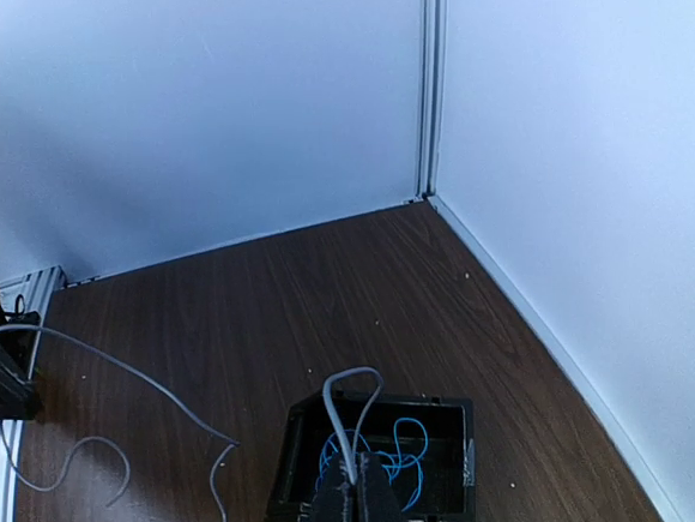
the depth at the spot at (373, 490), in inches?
Its depth is about 2.9 inches.
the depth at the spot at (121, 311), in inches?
Its depth is about 21.7 inches.
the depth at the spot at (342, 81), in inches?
Its depth is about 23.7 inches.
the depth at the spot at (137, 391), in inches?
Its depth is about 17.6 inches.
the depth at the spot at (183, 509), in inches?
Its depth is about 13.5 inches.
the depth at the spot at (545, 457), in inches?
Its depth is about 14.5 inches.
